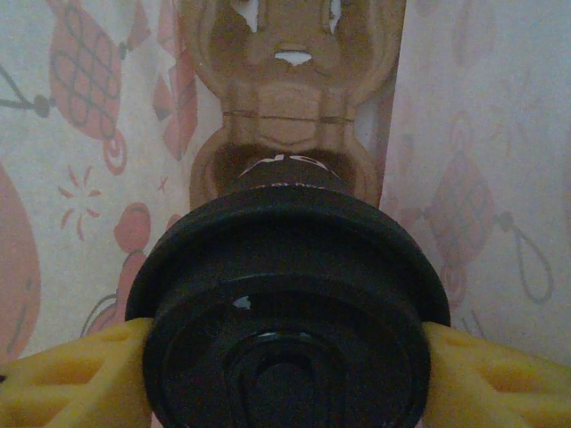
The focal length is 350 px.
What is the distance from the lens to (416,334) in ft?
0.240

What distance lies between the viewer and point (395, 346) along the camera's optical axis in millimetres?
75

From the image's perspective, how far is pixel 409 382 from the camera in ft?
0.257

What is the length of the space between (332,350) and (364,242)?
0.026 m

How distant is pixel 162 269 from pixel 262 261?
2.8cm

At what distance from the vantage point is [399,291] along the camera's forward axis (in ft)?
0.252

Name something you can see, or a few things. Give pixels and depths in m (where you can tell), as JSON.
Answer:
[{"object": "round black plastic lid", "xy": [285, 294], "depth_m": 0.071}, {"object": "brown moulded pulp holder", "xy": [290, 107]}]

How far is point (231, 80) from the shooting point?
0.593 feet

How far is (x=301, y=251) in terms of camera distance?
7.4cm

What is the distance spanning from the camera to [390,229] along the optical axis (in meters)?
0.081

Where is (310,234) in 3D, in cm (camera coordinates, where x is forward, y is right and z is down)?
(7.9, 0.6, 0.5)

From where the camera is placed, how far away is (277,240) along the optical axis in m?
0.077

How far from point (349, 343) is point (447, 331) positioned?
27 mm

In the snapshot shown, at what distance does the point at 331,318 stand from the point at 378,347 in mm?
13

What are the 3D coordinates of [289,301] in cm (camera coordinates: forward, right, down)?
(7.1, 0.1, 1.8)
